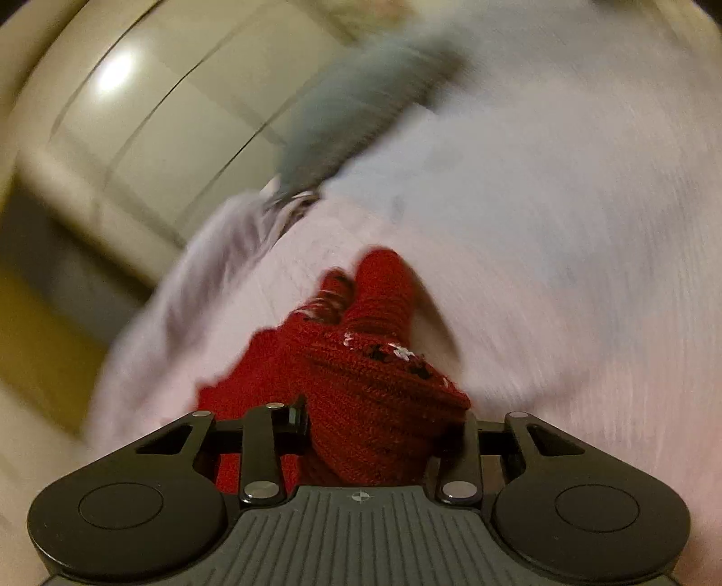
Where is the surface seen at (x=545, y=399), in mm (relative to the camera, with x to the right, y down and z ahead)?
(100, 47, 153)

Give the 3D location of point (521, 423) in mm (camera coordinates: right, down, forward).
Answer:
(46, 31, 81)

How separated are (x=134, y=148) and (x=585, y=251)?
235.9 cm

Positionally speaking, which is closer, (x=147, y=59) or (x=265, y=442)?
(x=265, y=442)

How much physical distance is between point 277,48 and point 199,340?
2012 millimetres

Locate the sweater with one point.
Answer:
(361, 383)

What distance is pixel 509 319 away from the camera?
202mm

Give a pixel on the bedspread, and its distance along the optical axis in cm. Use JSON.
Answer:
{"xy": [564, 271], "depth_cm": 18.9}

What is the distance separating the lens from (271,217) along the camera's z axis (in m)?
0.645

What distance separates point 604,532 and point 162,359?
2.495 feet

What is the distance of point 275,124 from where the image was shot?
1877mm

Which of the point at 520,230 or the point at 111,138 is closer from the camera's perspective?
the point at 520,230

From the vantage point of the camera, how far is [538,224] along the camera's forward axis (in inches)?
8.94

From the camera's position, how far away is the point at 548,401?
15.1 cm

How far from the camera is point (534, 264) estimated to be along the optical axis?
211 millimetres

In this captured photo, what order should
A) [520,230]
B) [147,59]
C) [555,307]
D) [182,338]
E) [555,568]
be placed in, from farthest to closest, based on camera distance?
1. [147,59]
2. [182,338]
3. [520,230]
4. [555,307]
5. [555,568]

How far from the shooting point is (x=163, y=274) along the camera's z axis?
6.714ft

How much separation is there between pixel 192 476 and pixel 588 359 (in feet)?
0.596

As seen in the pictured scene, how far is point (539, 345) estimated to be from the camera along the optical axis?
6.89 inches
